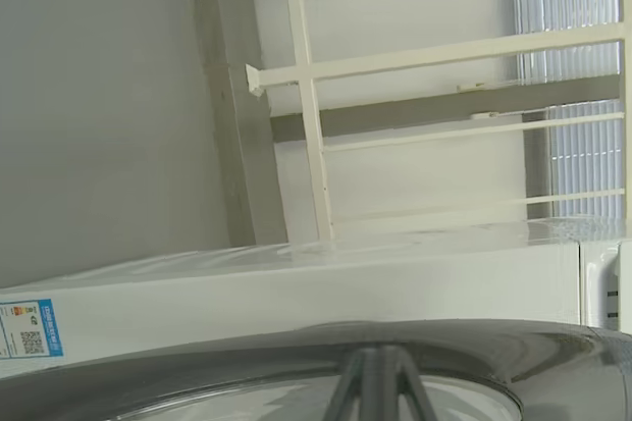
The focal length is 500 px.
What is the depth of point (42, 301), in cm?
52.4
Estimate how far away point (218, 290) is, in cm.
49.4
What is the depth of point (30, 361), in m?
0.543
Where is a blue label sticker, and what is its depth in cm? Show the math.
Position in the image: (14, 322)
Edges: (15, 302), (19, 358)
Apparent size = √((19 - 15)² + (358 - 302)²) = 56 px
Real size ≈ 6.4 cm
Depth = focal length × real size / apparent size = 500 × 6.4 / 56 = 57.1 cm
